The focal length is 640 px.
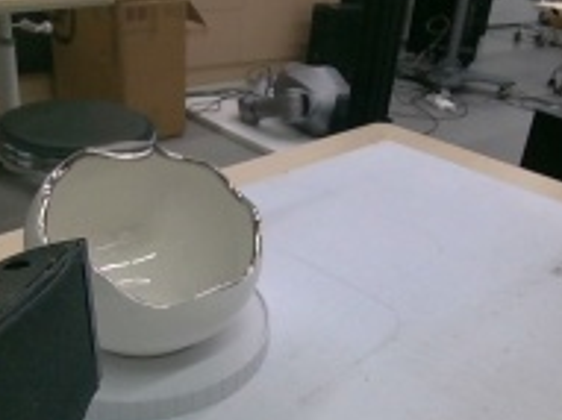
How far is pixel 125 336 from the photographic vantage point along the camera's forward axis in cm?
33.7

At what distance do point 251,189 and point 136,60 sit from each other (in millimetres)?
1846

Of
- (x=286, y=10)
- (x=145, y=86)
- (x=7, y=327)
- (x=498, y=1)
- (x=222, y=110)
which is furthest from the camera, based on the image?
(x=498, y=1)

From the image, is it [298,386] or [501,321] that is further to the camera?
[501,321]

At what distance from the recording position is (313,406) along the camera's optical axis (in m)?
0.368

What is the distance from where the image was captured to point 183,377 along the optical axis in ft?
1.191

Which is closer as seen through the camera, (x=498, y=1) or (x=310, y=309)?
(x=310, y=309)

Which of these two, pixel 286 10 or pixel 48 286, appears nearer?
pixel 48 286

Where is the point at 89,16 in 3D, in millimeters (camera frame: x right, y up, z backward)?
(-676, 686, -2317)

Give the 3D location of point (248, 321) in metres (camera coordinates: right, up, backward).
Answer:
(-0.021, -0.073, -0.415)

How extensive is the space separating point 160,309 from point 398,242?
0.958ft

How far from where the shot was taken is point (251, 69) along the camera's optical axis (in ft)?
11.313

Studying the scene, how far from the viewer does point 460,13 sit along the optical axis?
3.927 m

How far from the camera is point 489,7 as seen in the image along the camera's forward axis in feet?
14.016

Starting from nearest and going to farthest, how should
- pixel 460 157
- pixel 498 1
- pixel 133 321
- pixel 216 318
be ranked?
pixel 133 321 → pixel 216 318 → pixel 460 157 → pixel 498 1

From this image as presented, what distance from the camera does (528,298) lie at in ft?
1.642

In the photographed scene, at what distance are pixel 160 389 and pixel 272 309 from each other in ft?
0.401

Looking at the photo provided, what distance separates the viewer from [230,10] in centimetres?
321.2

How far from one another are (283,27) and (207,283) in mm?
3260

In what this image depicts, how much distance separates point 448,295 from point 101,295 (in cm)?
28.0

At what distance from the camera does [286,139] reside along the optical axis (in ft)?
8.637

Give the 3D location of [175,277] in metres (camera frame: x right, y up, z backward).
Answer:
(-0.067, -0.043, -0.405)

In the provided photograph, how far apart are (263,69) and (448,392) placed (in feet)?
10.620
